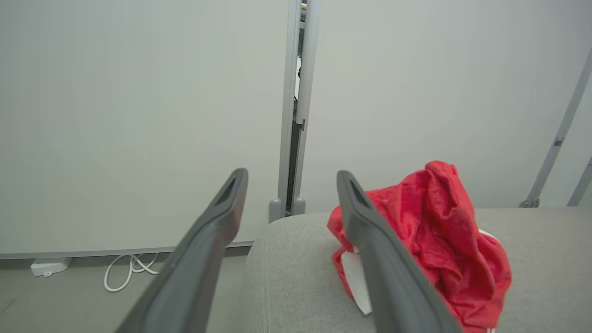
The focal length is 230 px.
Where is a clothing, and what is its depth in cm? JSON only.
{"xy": [439, 231], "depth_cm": 21.9}
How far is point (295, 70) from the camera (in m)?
0.602
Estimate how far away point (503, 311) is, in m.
0.257
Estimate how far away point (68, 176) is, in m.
0.583
